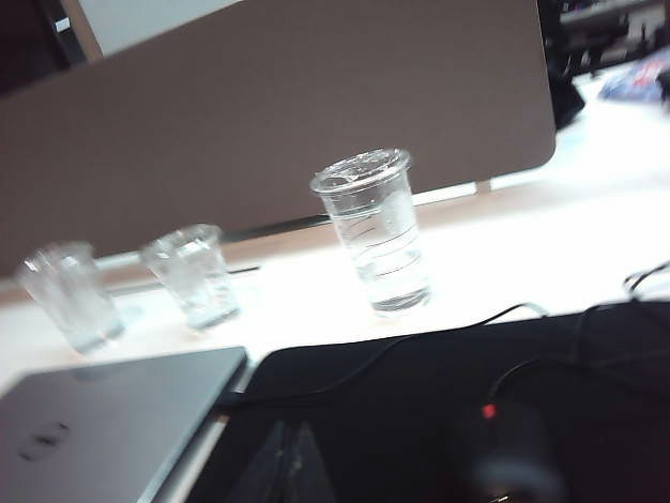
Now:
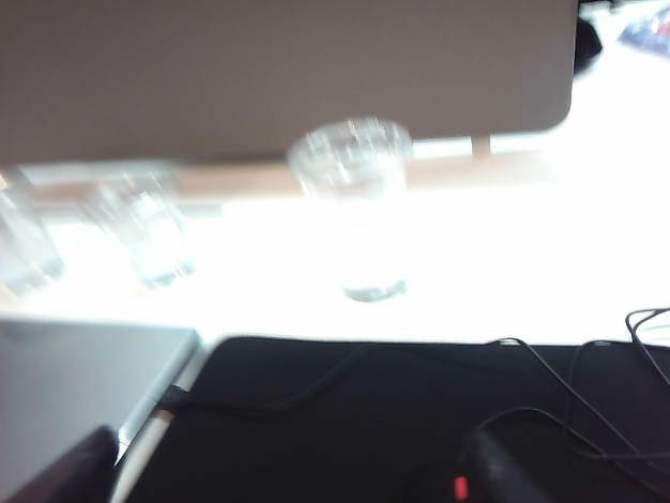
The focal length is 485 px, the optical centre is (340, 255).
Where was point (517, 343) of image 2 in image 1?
[528, 318]
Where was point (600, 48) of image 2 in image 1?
[583, 104]
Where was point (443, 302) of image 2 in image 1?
[461, 301]
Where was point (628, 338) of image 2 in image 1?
[627, 300]
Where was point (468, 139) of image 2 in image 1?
[471, 184]
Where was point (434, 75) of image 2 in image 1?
[432, 131]
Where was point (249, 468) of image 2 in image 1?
[300, 438]
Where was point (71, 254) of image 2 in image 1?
[129, 319]
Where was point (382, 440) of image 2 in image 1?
[415, 402]
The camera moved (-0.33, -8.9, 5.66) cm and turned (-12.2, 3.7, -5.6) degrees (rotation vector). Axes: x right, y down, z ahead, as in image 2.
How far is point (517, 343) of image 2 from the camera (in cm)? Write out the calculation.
Match in image 1: (528, 318)
Lens distortion: small
With the camera's turn undone = (528, 318) rotated by (12.2, -3.7, 5.6) degrees = (490, 230)
Shift in y = 230 - 343 = -113 px
Pixels from centre = 230 - 255 = -25 px
Depth = (focal length * move down - pixels from centre * move ahead) / shift = (485 * (-8.9) - (-25) * 5.66) / (-113) = (-4316.5 - (-141.5)) / (-113) = -4175 / (-113) = 36.9 cm
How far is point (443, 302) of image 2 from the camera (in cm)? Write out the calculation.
Match in image 1: (461, 301)
Lens distortion: small
With the camera's turn undone = (461, 301) rotated by (12.2, -3.7, 5.6) degrees = (428, 207)
Shift in y = 207 - 302 = -95 px
Pixels from centre = 207 - 255 = -48 px
Depth = (focal length * move down - pixels from centre * move ahead) / shift = (485 * (-8.9) - (-48) * 5.66) / (-95) = (-4316.5 - (-271.68)) / (-95) = -4044.82 / (-95) = 42.6 cm
